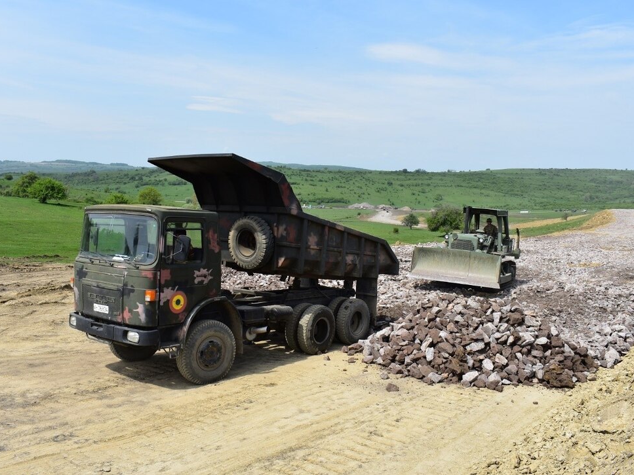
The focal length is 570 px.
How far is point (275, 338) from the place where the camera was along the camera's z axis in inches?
448

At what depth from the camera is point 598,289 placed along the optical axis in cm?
1506

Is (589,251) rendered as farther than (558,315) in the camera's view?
Yes

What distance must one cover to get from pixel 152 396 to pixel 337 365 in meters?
3.25

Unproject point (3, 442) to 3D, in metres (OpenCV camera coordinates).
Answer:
(-3.39, 2.22, 6.24)

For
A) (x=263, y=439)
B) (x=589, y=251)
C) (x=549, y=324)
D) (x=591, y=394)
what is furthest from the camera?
(x=589, y=251)

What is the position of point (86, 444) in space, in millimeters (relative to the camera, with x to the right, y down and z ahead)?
(-2533, 2275, 6330)

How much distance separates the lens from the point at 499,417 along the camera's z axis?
7.54 metres

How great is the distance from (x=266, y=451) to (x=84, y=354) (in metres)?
4.97

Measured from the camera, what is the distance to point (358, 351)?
34.6 feet

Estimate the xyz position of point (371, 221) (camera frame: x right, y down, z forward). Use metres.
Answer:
(6.02, -1.81, 63.54)

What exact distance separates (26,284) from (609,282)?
55.6ft

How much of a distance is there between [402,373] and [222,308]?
3.07 metres

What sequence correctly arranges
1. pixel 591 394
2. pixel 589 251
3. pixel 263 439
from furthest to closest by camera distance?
pixel 589 251
pixel 591 394
pixel 263 439

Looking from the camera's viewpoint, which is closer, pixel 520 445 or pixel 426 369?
pixel 520 445

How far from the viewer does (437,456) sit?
6297 mm

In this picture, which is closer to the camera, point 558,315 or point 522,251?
point 558,315

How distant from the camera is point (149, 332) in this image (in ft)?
25.3

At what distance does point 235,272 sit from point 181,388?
883cm

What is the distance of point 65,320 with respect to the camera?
489 inches

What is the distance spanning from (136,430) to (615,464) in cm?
507

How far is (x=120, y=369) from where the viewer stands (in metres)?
9.05

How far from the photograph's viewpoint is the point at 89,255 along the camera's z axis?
328 inches
